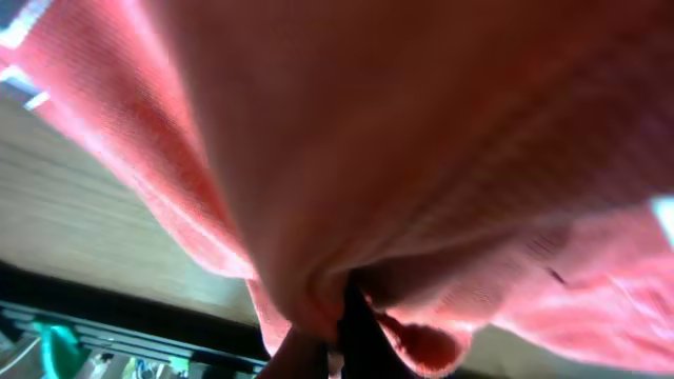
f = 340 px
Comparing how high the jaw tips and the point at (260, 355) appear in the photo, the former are higher.
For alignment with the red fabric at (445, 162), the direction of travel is right.
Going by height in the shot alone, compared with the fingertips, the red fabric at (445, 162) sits higher.
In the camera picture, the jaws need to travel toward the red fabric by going up.
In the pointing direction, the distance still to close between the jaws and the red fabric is 8 mm.
